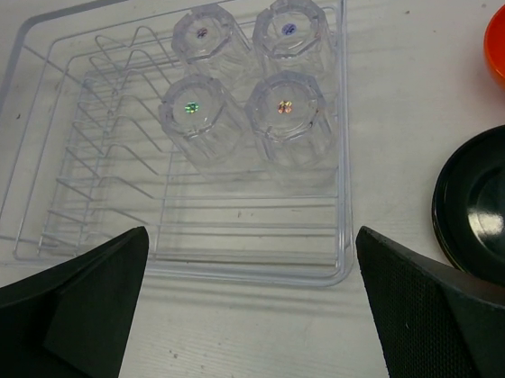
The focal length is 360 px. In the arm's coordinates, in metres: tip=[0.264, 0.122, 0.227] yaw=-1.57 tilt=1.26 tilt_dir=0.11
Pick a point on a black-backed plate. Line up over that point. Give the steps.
Black-backed plate: at (482, 203)
Going straight down, the gripper lands at: (325, 278)
Error right in the image ~ 0.139 m
Error up in the image ~ 0.055 m
Image right, in the arm's axes = (cos(yaw), sin(yaw)) = (cos(-1.57), sin(-1.57)) = (0.001, -1.000)
Image up, in the arm's axes = (-sin(yaw), cos(yaw)) = (1.000, 0.001)
Move = error right * image right + error up * image up = 0.139 * (0.001, -1.000) + 0.055 * (1.000, 0.001) = (0.055, -0.139) m
Target = tip + move = (0.264, 0.122) + (0.055, -0.139) = (0.319, -0.017) m
Length of the move = sqrt(0.055**2 + (-0.139)**2) = 0.149 m
Lined up already (within 0.02 m)? 0.149 >= 0.02, so no
